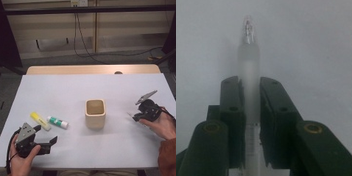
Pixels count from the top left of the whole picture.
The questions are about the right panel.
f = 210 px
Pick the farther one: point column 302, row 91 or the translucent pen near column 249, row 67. Seen from the camera, of point column 302, row 91 and the translucent pen near column 249, row 67 the further one is point column 302, row 91.
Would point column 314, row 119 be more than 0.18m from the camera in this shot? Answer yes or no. no
